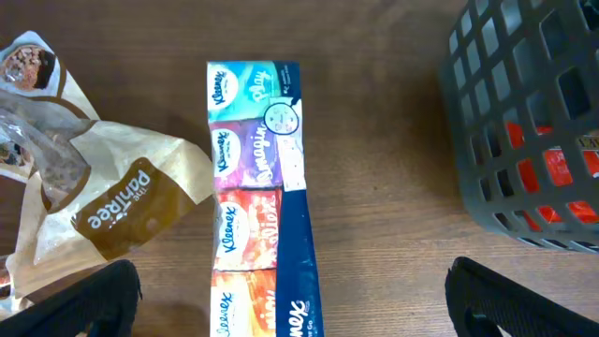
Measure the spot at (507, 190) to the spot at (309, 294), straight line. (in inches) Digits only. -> 6
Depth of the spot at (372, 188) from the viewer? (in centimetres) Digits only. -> 28
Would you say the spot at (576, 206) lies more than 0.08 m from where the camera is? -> yes
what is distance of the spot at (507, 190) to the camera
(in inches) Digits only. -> 8
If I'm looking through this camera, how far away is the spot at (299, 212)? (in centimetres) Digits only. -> 21
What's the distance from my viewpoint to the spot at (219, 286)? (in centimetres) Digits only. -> 19
